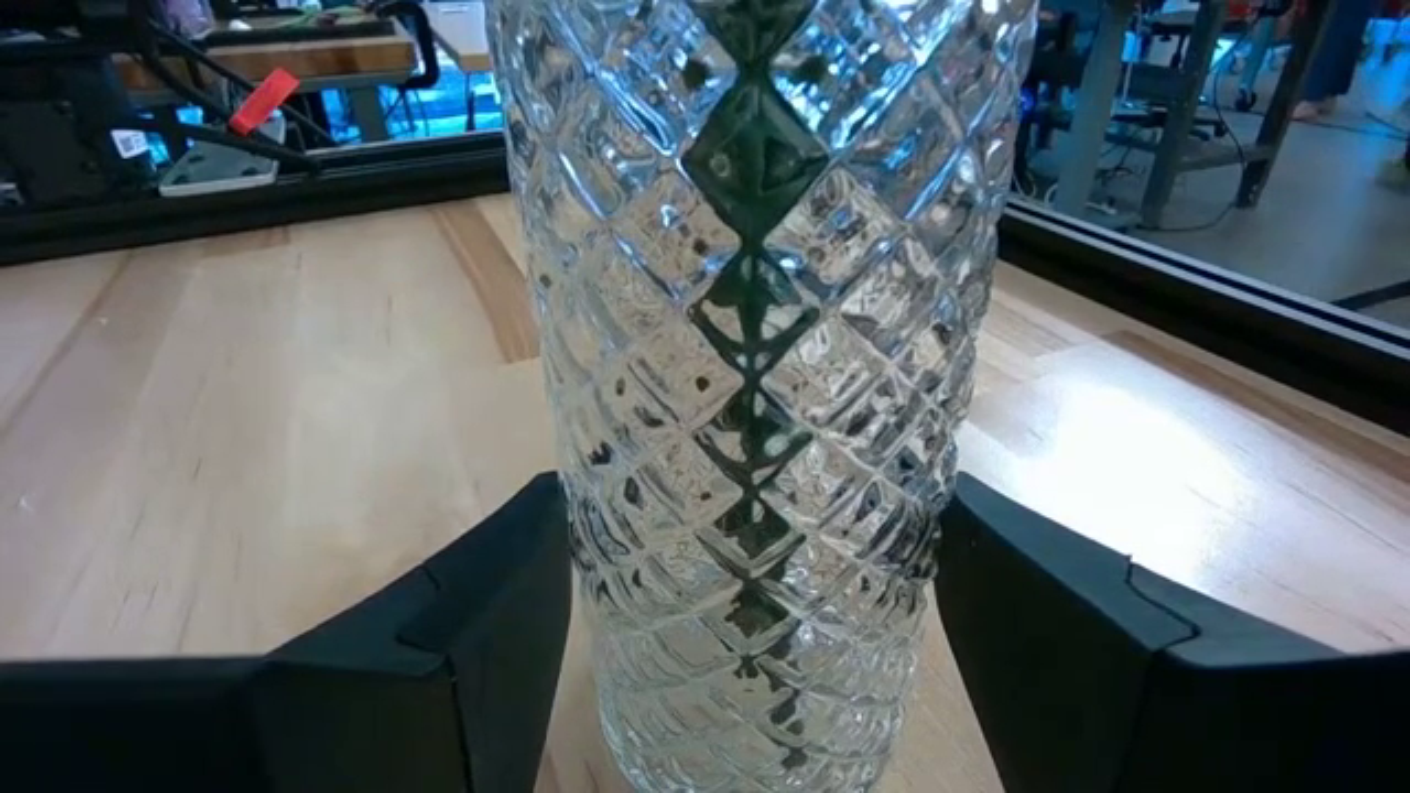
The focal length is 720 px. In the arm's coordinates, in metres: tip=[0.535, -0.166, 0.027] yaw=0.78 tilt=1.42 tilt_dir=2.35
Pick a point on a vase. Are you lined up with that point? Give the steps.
Vase: at (761, 142)
Spot straight below the gripper: (762, 694)
Error right in the picture ~ -0.005 m
Error up in the picture ~ -0.022 m (as if seen from straight overhead; perspective puts the point's pixel above the landing spot)
Picture right, in the arm's axes = (cos(yaw), sin(yaw)) = (cos(0.78), sin(0.78)) = (0.711, 0.703)
Picture up, in the arm's axes = (-sin(yaw), cos(yaw)) = (-0.703, 0.711)
Move = error right * picture right + error up * picture up = -0.005 * (0.711, 0.703) + (-0.022) * (-0.703, 0.711) = (0.012, -0.019) m
New position = tip + move = (0.535, -0.166) + (0.012, -0.019) = (0.547, -0.185) m
Distance to move = sqrt(0.012**2 + (-0.019)**2) = 0.022 m
Lined up (within 0.02 m)? 0.022 >= 0.02, so no
